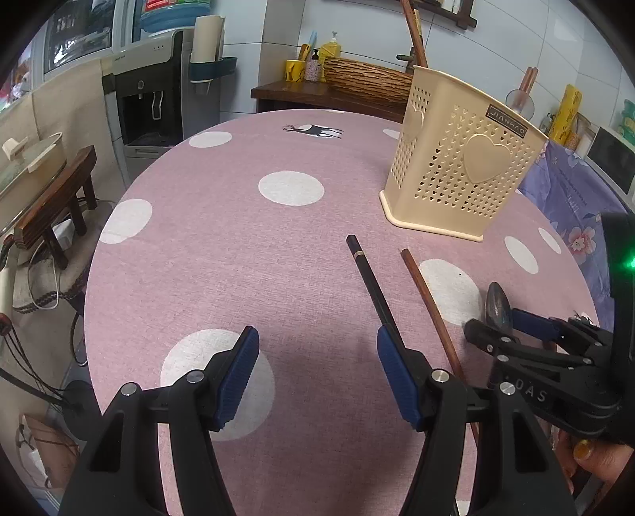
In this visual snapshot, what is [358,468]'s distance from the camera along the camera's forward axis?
0.098 meters

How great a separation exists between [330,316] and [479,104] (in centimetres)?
20.0

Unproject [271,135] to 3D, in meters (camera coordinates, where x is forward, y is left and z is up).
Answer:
(0.345, 0.075, 0.210)

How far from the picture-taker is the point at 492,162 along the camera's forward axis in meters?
0.164

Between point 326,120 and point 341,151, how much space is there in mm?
166

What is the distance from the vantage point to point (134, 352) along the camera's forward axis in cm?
11.7

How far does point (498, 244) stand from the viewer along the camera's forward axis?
25.3cm

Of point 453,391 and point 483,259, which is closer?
point 453,391

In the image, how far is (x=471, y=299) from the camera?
0.609ft

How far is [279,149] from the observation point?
31.1 centimetres

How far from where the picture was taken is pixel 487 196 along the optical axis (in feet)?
0.649

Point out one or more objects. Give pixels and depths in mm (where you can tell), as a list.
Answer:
- black chopstick (369, 285): 177 mm
- brown chopstick (430, 310): 170 mm
- wooden stool (55, 205)
- round table (237, 245): 187 mm
- cream perforated utensil holder (461, 158): 169 mm
- water dispenser (150, 100)

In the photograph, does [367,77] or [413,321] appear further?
[367,77]

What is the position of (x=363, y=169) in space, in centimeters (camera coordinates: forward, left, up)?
(30.3, -6.0, 12.9)

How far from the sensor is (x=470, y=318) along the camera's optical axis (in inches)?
6.79

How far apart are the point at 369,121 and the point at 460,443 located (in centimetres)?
58.8

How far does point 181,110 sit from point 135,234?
0.666 metres
